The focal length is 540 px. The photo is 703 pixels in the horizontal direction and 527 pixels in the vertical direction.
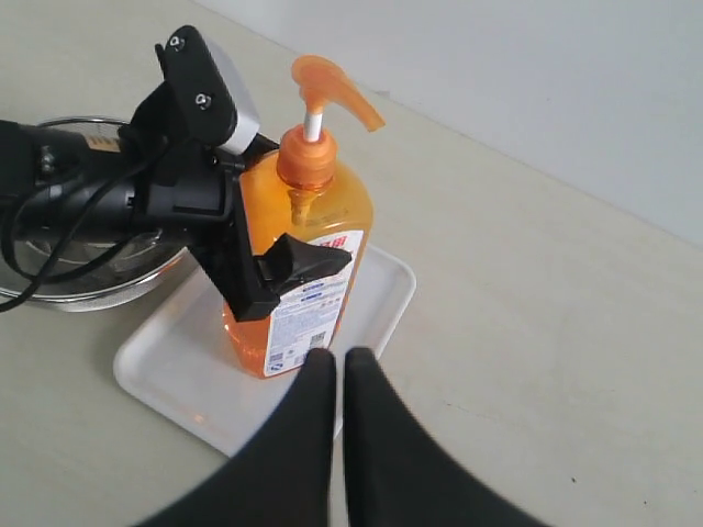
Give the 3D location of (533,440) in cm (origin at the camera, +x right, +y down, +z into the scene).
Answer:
(16.4, 17.9, 48.9)

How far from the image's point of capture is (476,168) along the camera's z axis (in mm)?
731

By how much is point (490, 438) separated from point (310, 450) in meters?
0.451

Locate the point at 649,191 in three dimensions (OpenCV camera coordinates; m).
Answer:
(0.378, -0.062, 0.689)

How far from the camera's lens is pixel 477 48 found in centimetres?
67.5

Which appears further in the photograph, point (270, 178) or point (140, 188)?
point (270, 178)

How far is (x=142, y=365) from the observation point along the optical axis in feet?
1.557

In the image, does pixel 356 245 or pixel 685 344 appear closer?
pixel 356 245

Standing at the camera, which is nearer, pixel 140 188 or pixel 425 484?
pixel 425 484

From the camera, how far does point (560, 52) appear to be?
0.627 metres

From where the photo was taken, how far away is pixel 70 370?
1.498 feet

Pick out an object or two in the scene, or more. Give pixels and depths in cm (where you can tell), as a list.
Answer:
- round steel strainer bowl (67, 281)
- orange soap bottle (313, 220): 34.2 cm
- white tray (165, 363): 47.9 cm

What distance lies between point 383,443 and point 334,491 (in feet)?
0.095

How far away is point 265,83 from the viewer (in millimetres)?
772

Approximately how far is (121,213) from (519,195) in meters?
0.543

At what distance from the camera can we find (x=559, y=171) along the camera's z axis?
0.734m

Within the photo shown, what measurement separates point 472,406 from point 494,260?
0.617 feet

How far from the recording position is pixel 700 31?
54.2 centimetres
